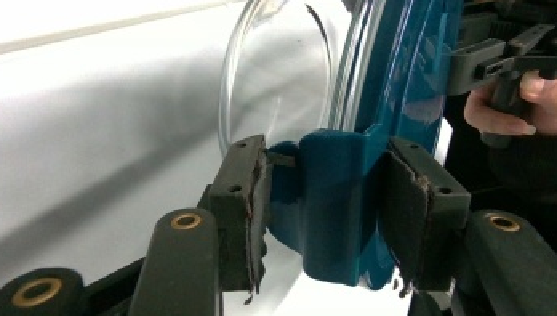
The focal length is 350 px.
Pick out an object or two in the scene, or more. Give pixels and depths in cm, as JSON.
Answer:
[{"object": "brass-ringed pivot", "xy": [186, 220], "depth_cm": 7.2}]

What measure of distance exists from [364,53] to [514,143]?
0.939 ft

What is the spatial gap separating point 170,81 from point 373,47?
0.513 feet

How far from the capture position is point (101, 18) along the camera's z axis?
0.201 m

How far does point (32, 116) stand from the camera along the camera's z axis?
6.32 inches

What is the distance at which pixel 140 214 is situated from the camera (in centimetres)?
16.8

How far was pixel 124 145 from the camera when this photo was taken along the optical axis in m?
0.180

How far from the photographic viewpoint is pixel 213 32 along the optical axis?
26.7 cm

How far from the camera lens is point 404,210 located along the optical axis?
3.26 inches

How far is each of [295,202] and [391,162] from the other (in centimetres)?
3.1

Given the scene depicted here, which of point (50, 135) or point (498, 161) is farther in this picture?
point (498, 161)

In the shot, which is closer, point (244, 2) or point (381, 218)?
point (381, 218)

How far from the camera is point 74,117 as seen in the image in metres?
0.172

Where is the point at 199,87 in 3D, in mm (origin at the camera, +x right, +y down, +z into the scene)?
(-52, -47, 231)

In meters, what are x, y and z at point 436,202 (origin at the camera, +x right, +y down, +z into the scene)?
(0.032, 0.009, 0.069)

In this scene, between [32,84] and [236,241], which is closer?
[236,241]

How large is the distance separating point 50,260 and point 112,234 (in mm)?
24

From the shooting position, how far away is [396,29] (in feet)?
0.310
